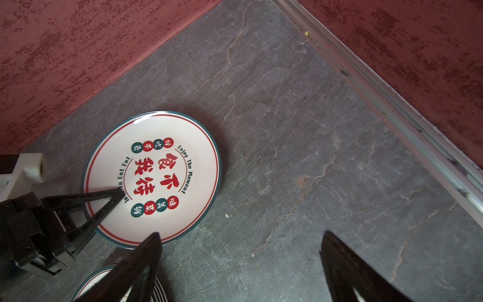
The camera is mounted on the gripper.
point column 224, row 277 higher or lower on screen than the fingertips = lower
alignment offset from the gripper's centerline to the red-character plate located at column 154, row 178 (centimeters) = 14.2 to the left, 8.9 down
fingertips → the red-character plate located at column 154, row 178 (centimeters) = 24.5
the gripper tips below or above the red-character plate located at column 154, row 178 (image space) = below
